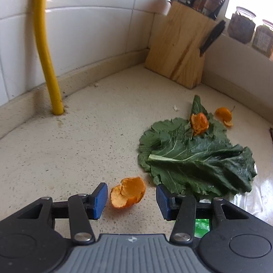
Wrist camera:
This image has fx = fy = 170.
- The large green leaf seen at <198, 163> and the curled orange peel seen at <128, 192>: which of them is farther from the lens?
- The large green leaf
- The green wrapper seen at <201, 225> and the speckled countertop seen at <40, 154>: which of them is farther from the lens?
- The speckled countertop
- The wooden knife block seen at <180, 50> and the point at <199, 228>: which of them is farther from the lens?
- The wooden knife block seen at <180, 50>
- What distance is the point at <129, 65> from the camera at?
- Roughly 0.430 metres
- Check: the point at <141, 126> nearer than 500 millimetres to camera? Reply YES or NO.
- YES
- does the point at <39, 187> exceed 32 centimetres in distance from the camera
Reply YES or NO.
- NO
